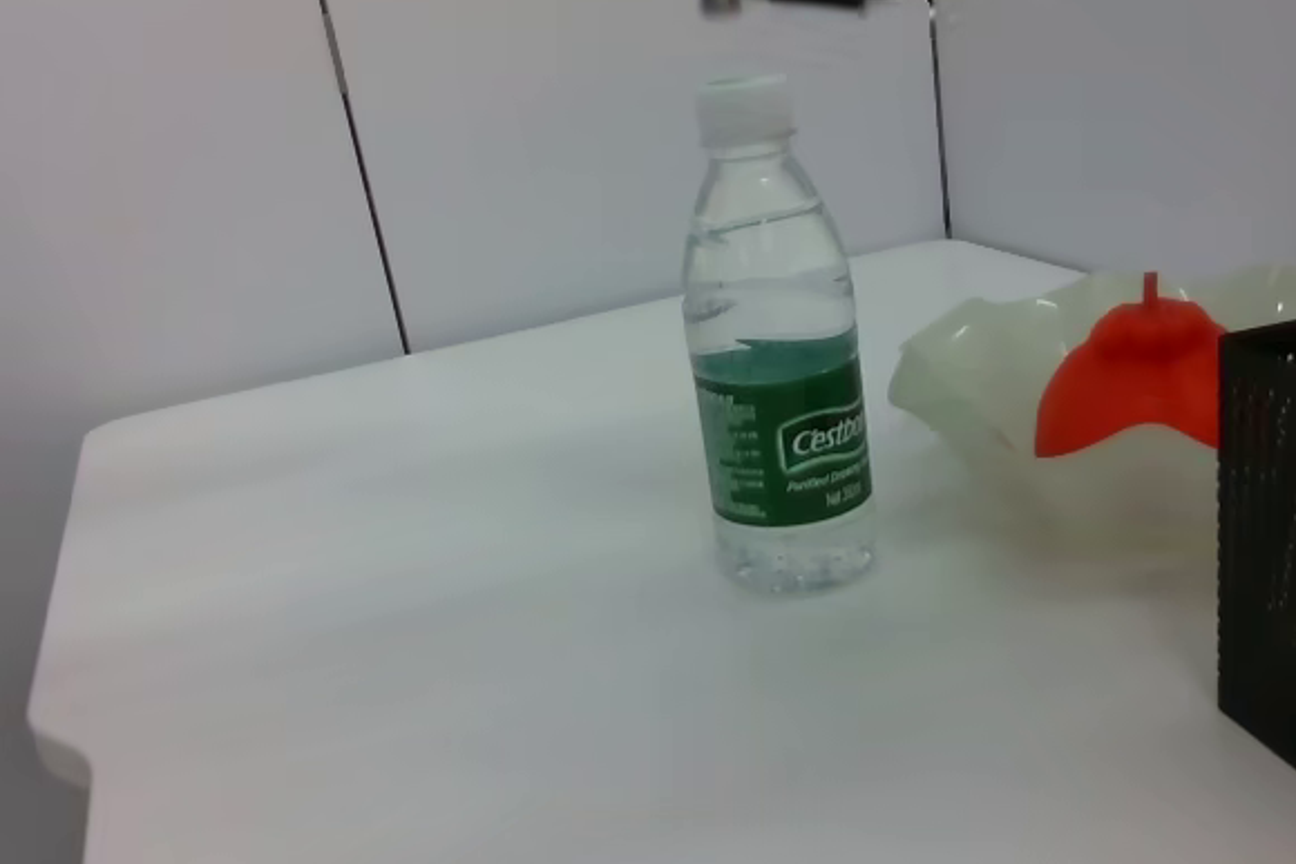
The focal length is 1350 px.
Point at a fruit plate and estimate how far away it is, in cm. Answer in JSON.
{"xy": [975, 371], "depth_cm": 57.5}
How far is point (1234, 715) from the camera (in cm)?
37.7
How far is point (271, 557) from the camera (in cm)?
58.5
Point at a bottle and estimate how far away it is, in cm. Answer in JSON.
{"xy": [772, 333], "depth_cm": 45.2}
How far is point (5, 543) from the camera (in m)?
0.843
